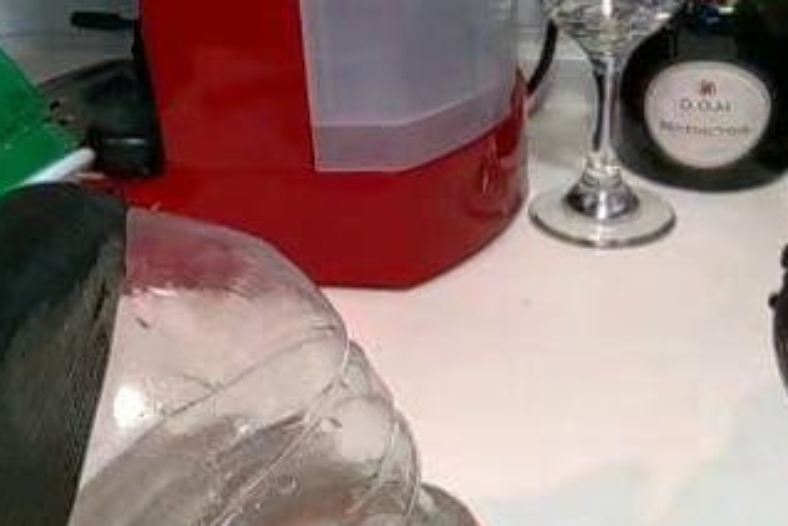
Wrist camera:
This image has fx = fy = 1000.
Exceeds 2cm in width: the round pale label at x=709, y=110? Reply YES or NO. YES
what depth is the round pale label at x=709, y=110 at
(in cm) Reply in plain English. The round pale label at x=709, y=110 has a depth from the camera of 45.2cm.
